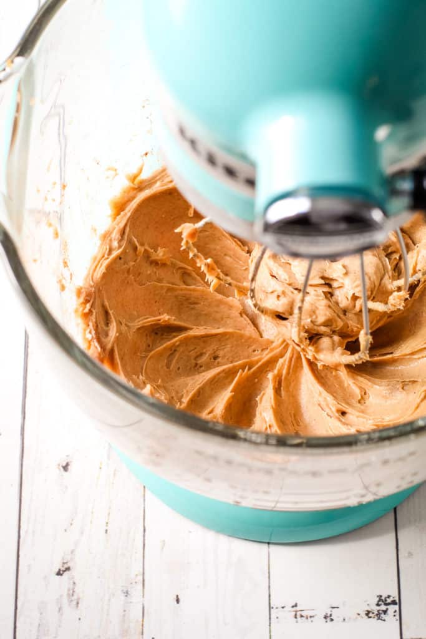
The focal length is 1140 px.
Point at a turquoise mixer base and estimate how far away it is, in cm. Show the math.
Location: (262, 520)
Edge pixels: (125, 463), (400, 502)
Span in pixels = sqrt((400 - 125)**2 + (502 - 463)**2) = 278 px
True span ~ 16.9 cm
Depth = focal length * true span / span in pixels = 1140 * 16.9 / 278 = 69.3 cm
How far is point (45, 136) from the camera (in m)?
0.677
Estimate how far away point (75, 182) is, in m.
0.725
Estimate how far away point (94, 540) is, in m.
0.728
